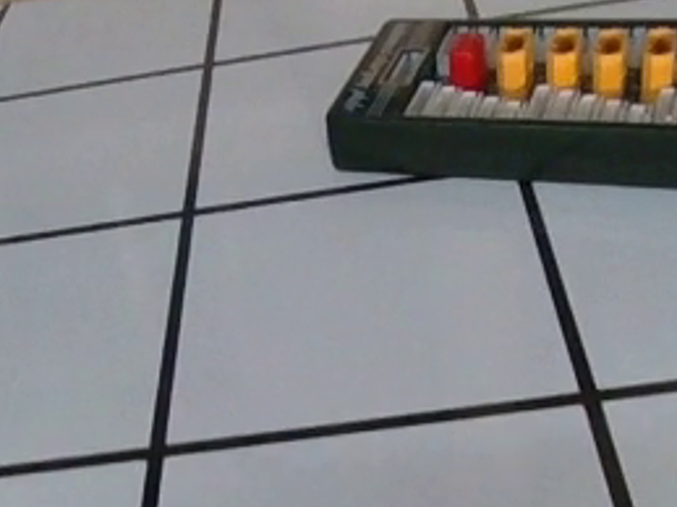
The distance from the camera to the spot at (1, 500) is 231 millimeters.
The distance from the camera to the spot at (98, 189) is 338 millimeters.
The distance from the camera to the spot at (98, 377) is 262 millimeters.
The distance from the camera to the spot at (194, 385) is 254 millimeters.
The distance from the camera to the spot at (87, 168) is 351 millimeters.
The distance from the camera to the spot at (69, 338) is 277 millimeters.
